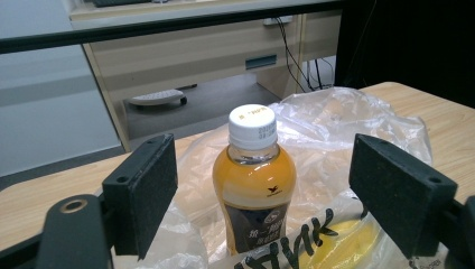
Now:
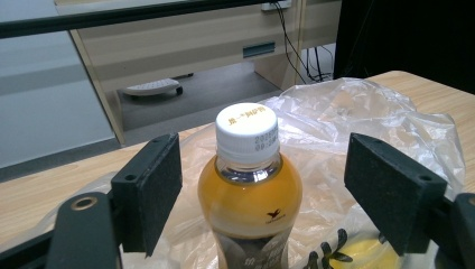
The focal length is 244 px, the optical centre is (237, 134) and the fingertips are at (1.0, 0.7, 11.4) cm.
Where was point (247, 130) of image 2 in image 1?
[253, 123]
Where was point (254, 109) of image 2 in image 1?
[258, 108]
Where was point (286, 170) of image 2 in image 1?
[283, 157]
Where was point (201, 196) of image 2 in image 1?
[215, 179]
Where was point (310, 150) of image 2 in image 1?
[305, 148]
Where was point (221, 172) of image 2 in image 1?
[232, 157]
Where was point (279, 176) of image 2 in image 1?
[277, 160]
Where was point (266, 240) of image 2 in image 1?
[266, 212]
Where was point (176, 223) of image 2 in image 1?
[188, 213]
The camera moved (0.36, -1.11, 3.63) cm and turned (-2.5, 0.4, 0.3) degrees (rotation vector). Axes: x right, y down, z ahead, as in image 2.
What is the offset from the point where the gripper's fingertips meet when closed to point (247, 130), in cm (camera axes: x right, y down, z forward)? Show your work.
Match in image 1: (253, 123)
Lens distortion: small
Corrected for the turn = (253, 123) rotated by (2.5, -0.4, -0.3) degrees = (251, 112)
Shift in y = 112 - 130 = -18 px
Pixels from centre = 112 - 134 = -22 px
Depth = (focal length · move down - pixels from centre · move ahead) / shift = (244 · (-1.11) - (-22) · 3.63) / (-18) = (-270.84 - (-79.86)) / (-18) = -190.98 / (-18) = 10.6 cm
Right of the camera = (x - centre x) · depth / focal length = (247 - 237) · 10.6 / 244 = 0.4 cm
Down from the camera = (y - centre y) · depth / focal length = (130 - 134) · 10.6 / 244 = -0.2 cm
From the fingertips = (right, down, depth) - fingertips = (0.4, -0.2, 10.6) - (1.0, 0.7, 11.4) = (-0.6, -0.9, -0.8) cm
Would the fingertips close on that exact spot? maybe
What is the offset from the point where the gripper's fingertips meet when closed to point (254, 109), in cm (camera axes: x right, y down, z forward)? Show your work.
Match in image 1: (258, 108)
Lens distortion: small
Corrected for the turn = (258, 108) rotated by (2.5, -0.4, -0.3) degrees = (256, 97)
Shift in y = 97 - 109 = -12 px
Pixels from centre = 97 - 134 = -37 px
Depth = (focal length · move down - pixels from centre · move ahead) / shift = (244 · (-1.11) - (-37) · 3.63) / (-12) = (-270.84 - (-134.31)) / (-12) = -136.53 / (-12) = 11.4 cm
Right of the camera = (x - centre x) · depth / focal length = (254 - 237) · 11.4 / 244 = 0.8 cm
Down from the camera = (y - centre y) · depth / focal length = (109 - 134) · 11.4 / 244 = -1.2 cm
From the fingertips = (right, down, depth) - fingertips = (0.8, -1.2, 11.4) - (1.0, 0.7, 11.4) = (-0.2, -1.9, 0.0) cm
Would the fingertips close on that exact spot? no
